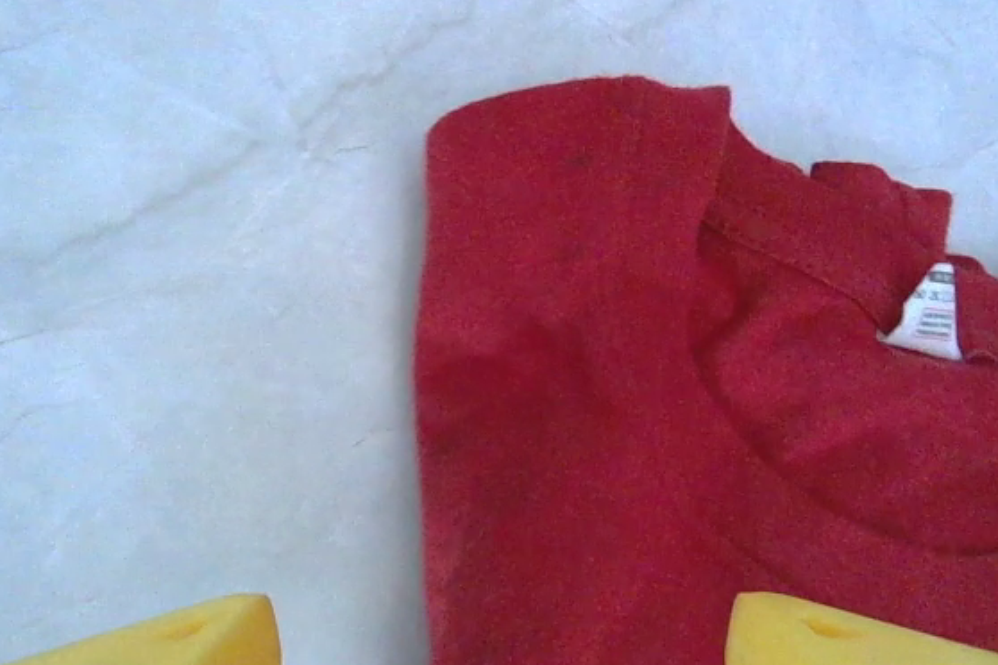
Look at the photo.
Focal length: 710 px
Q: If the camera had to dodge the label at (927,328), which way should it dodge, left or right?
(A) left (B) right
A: (A) left
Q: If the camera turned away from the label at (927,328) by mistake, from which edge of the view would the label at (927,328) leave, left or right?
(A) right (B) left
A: (A) right
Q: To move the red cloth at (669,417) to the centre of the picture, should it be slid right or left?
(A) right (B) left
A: (B) left
